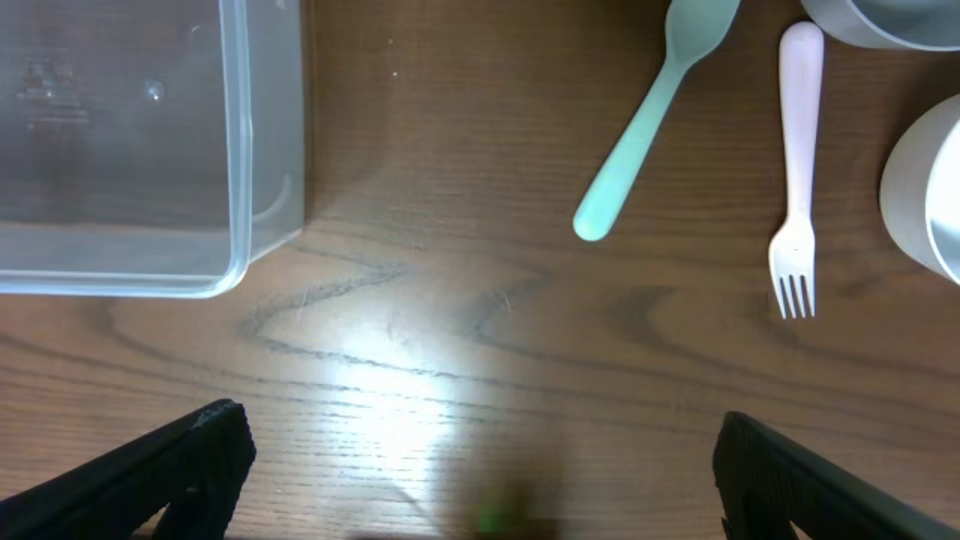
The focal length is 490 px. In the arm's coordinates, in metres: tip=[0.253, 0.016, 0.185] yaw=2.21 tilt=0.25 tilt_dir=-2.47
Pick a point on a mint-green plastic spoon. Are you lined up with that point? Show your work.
Mint-green plastic spoon: pixel (698, 29)
Spot straight below the gripper: (480, 269)
Offset right in the picture ≈ 0.112 m
Offset up in the picture ≈ 0.129 m
Picture right, in the arm's axes = (cos(yaw), sin(yaw)) = (cos(2.21), sin(2.21)) = (-0.597, 0.803)
Picture up, in the arm's axes = (-sin(yaw), cos(yaw)) = (-0.803, -0.597)
Move = offset right * picture right + offset up * picture up = 0.112 * (-0.597, 0.803) + 0.129 * (-0.803, -0.597) = (-0.170, 0.013) m
Target = tip + move = (0.253, 0.016) + (-0.170, 0.013) = (0.083, 0.029) m
Length of the move = sqrt((-0.170)^2 + 0.013^2) = 0.170 m
Lined up (within 0.02 m)? 0.170 >= 0.02, so no
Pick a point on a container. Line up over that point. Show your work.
Container: pixel (152, 87)
Spot straight below the gripper: (480, 269)
Offset right in the picture ≈ -0.187 m
Offset up in the picture ≈ 0.103 m
Picture right, in the arm's axes = (cos(yaw), sin(yaw)) = (cos(2.21), sin(2.21)) = (-0.597, 0.803)
Picture up, in the arm's axes = (-sin(yaw), cos(yaw)) = (-0.803, -0.597)
Move = offset right * picture right + offset up * picture up = -0.187 * (-0.597, 0.803) + 0.103 * (-0.803, -0.597) = (0.029, -0.212) m
Target = tip + move = (0.253, 0.016) + (0.029, -0.212) = (0.282, -0.196) m
Length of the move = sqrt(0.029^2 + (-0.212)^2) = 0.214 m
Lined up before moving (within 0.02 m)? 0.214 >= 0.02, so no
